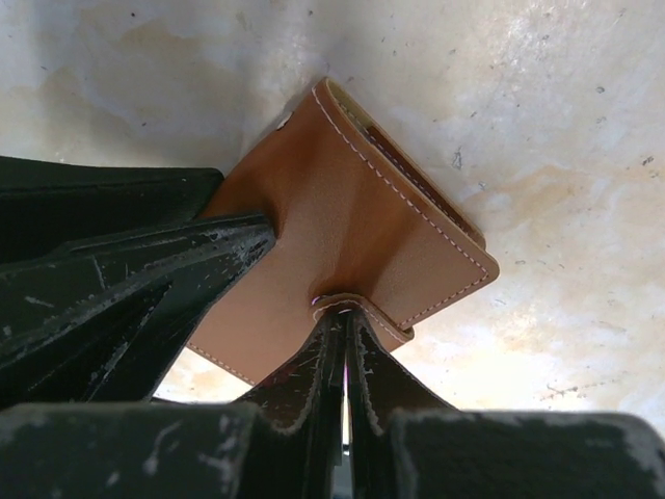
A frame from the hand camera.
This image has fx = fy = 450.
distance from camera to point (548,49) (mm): 105
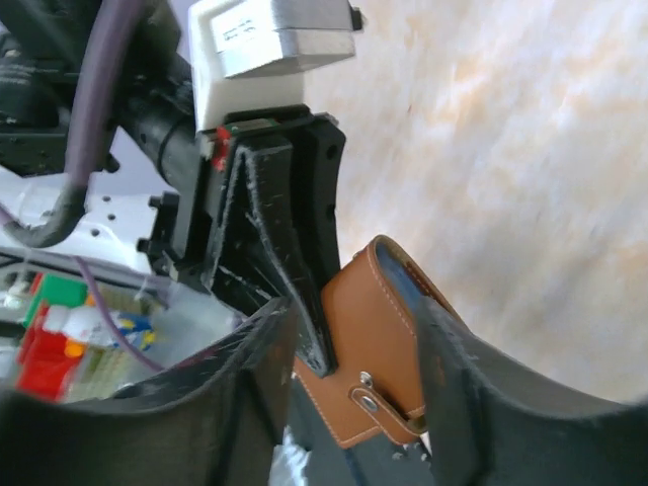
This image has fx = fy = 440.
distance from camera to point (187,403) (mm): 66
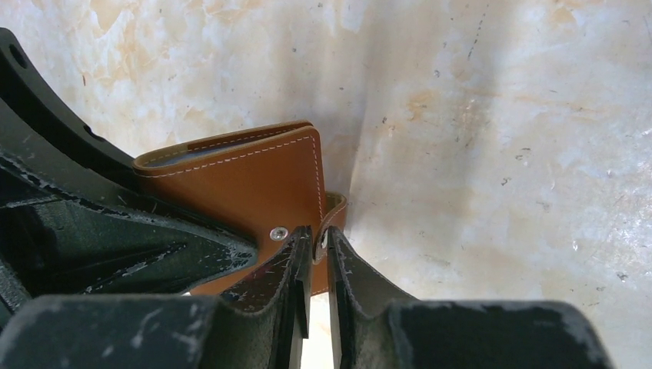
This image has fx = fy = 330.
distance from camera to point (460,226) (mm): 154
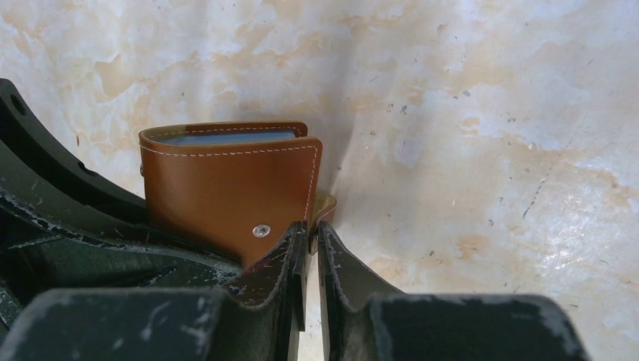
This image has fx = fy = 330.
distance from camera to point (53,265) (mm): 117
